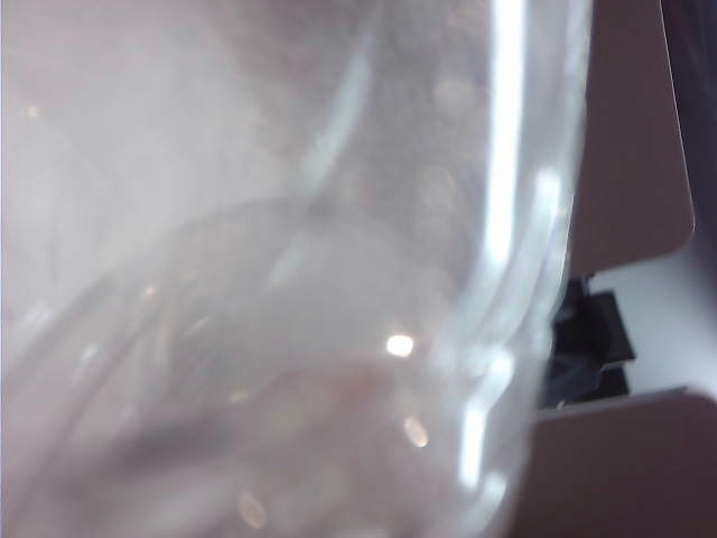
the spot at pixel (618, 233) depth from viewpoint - 21 inches.
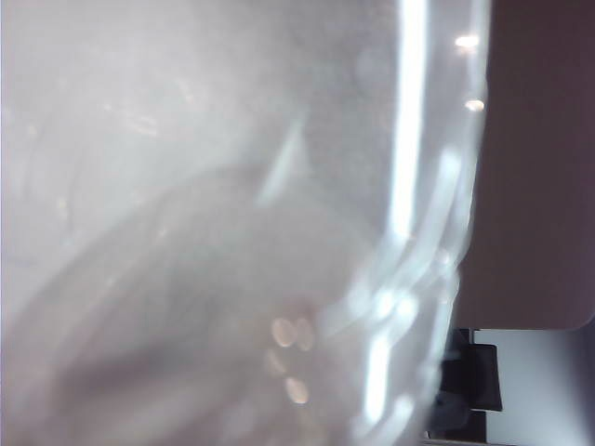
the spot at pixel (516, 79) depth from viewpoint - 17 inches.
